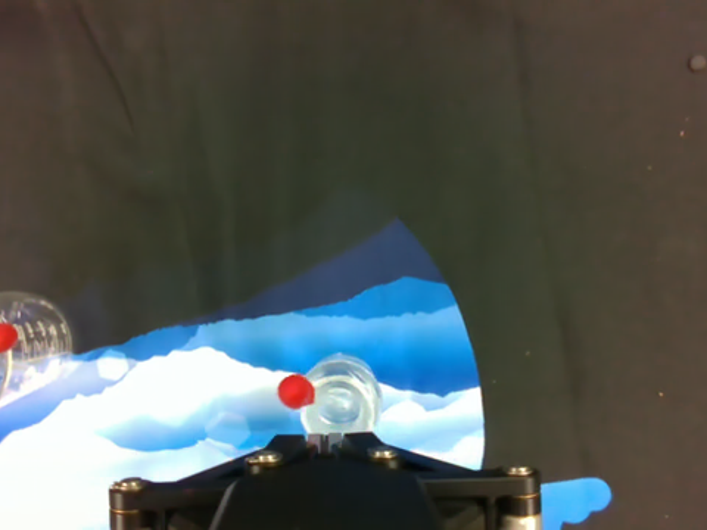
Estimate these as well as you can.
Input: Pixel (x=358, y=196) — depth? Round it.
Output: 0.41 metres.
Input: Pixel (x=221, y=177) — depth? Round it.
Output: 0.41 metres.
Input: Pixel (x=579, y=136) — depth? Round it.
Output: 0.41 metres.
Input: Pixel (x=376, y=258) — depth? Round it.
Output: 0.41 metres.
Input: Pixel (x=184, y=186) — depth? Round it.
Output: 0.41 metres.
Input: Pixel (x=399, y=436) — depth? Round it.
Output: 0.41 metres.
